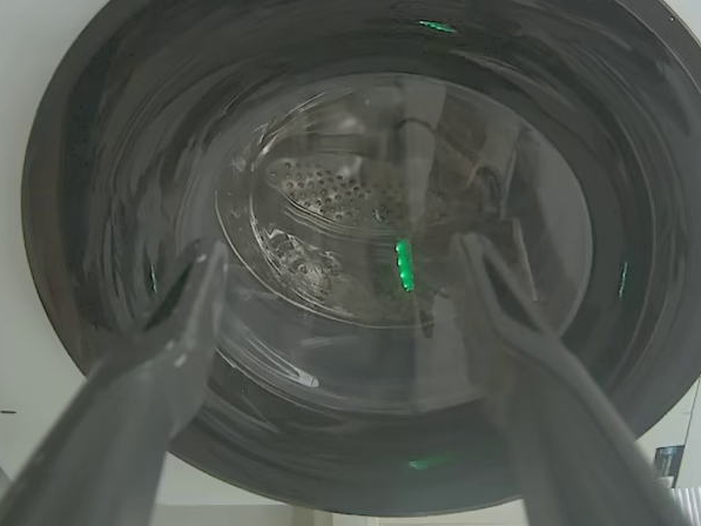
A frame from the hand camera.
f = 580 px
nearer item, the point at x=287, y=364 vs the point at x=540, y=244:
point at x=540, y=244
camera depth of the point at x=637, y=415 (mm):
450
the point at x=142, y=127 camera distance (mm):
368
